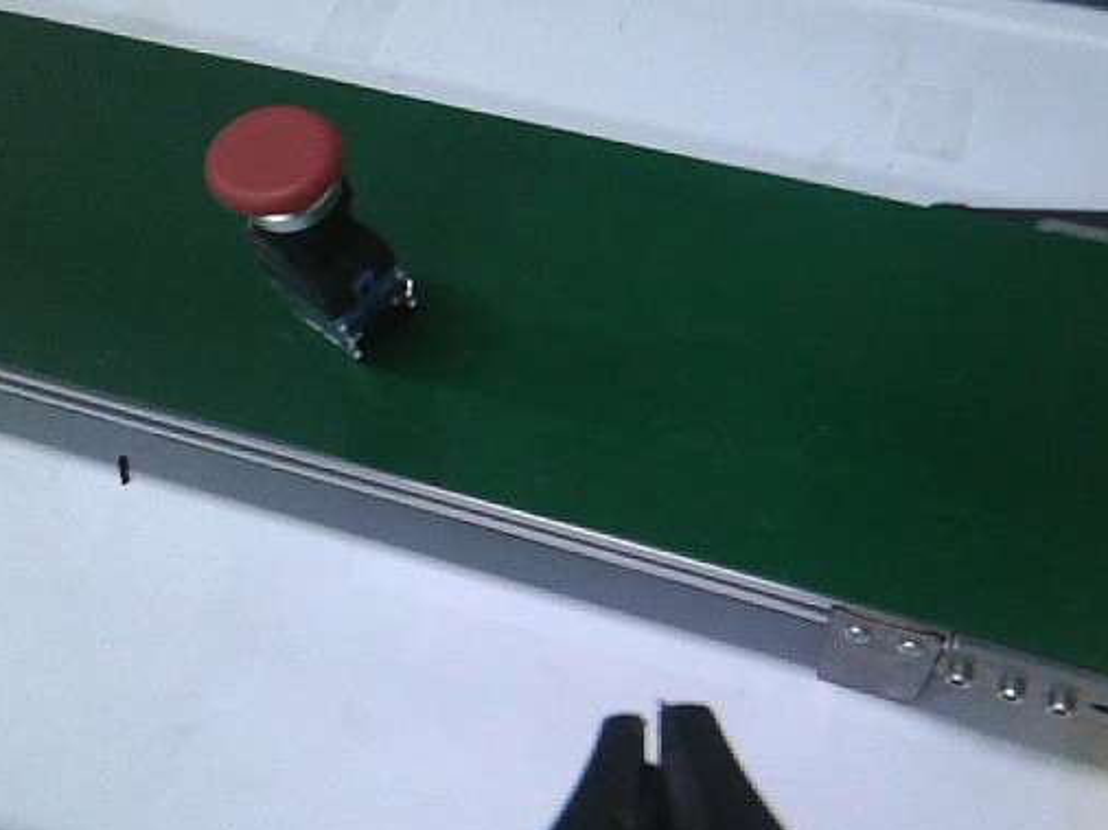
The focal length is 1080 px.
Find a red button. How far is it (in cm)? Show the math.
Pixel: (274, 163)
Opposite edges: (206, 160), (342, 160)
Span in the image = 342 − 206 = 136 px
Actual span ≈ 3.7 cm
Distance = focal length × actual span ÷ span in the image = 1080 × 3.7 ÷ 136 = 29.4 cm
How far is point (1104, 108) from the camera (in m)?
0.47
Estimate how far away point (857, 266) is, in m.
0.36
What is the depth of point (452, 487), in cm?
33.4
